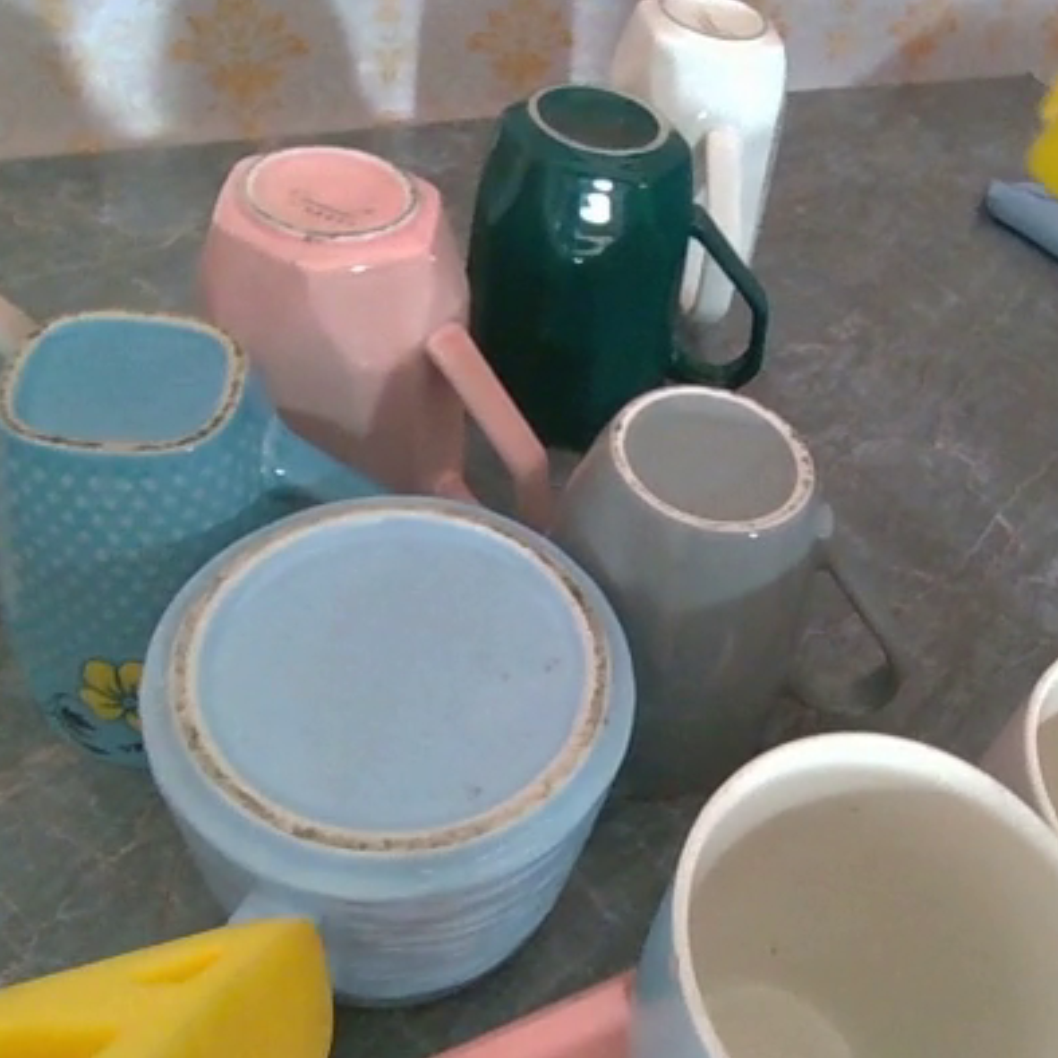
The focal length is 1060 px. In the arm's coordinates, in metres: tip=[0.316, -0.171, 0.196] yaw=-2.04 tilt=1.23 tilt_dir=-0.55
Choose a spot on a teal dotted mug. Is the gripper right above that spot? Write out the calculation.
Teal dotted mug: at (111, 468)
Spot straight below the gripper: below the picture
Offset right in the picture ≈ -0.110 m
Offset up in the picture ≈ 0.126 m
Picture right, in the arm's axes = (cos(yaw), sin(yaw)) = (cos(-2.04), sin(-2.04)) = (-0.452, -0.892)
Picture up, in the arm's axes = (-sin(yaw), cos(yaw)) = (0.892, -0.452)
Move = offset right * picture right + offset up * picture up = -0.110 * (-0.452, -0.892) + 0.126 * (0.892, -0.452) = (0.162, 0.041) m
New position = tip + move = (0.316, -0.171) + (0.162, 0.041) = (0.478, -0.130) m
Length of the move = sqrt(0.162^2 + 0.041^2) = 0.167 m
Lined up (within 0.02 m)? 0.167 >= 0.02, so no
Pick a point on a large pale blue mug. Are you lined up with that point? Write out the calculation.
Large pale blue mug: at (377, 710)
Spot straight below the gripper: below the picture
Offset right in the picture ≈ -0.046 m
Offset up in the picture ≈ 0.088 m
Picture right, in the arm's axes = (cos(yaw), sin(yaw)) = (cos(-2.04), sin(-2.04)) = (-0.452, -0.892)
Picture up, in the arm's axes = (-sin(yaw), cos(yaw)) = (0.892, -0.452)
Move = offset right * picture right + offset up * picture up = -0.046 * (-0.452, -0.892) + 0.088 * (0.892, -0.452) = (0.099, 0.001) m
New position = tip + move = (0.316, -0.171) + (0.099, 0.001) = (0.415, -0.170) m
Length of the move = sqrt(0.099^2 + 0.001^2) = 0.099 m
Lined up (within 0.02 m)? 0.099 >= 0.02, so no
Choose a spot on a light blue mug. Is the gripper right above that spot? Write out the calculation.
Light blue mug: at (863, 978)
Spot straight below the gripper: below the picture
Offset right in the picture ≈ 0.074 m
Offset up in the picture ≈ 0.062 m
Picture right, in the arm's axes = (cos(yaw), sin(yaw)) = (cos(-2.04), sin(-2.04)) = (-0.452, -0.892)
Picture up, in the arm's axes = (-sin(yaw), cos(yaw)) = (0.892, -0.452)
Move = offset right * picture right + offset up * picture up = 0.074 * (-0.452, -0.892) + 0.062 * (0.892, -0.452) = (0.022, -0.094) m
New position = tip + move = (0.316, -0.171) + (0.022, -0.094) = (0.338, -0.265) m
Length of the move = sqrt(0.022^2 + (-0.094)^2) = 0.097 m
Lined up (within 0.02 m)? 0.097 >= 0.02, so no
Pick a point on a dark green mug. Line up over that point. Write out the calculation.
Dark green mug: at (594, 253)
Spot straight below the gripper: below the picture
Offset right in the picture ≈ -0.014 m
Offset up in the picture ≈ 0.269 m
Picture right, in the arm's axes = (cos(yaw), sin(yaw)) = (cos(-2.04), sin(-2.04)) = (-0.452, -0.892)
Picture up, in the arm's axes = (-sin(yaw), cos(yaw)) = (0.892, -0.452)
Move = offset right * picture right + offset up * picture up = -0.014 * (-0.452, -0.892) + 0.269 * (0.892, -0.452) = (0.246, -0.109) m
New position = tip + move = (0.316, -0.171) + (0.246, -0.109) = (0.562, -0.280) m
Length of the move = sqrt(0.246^2 + (-0.109)^2) = 0.269 m
Lined up before the move (within 0.02 m)? 0.269 >= 0.02, so no
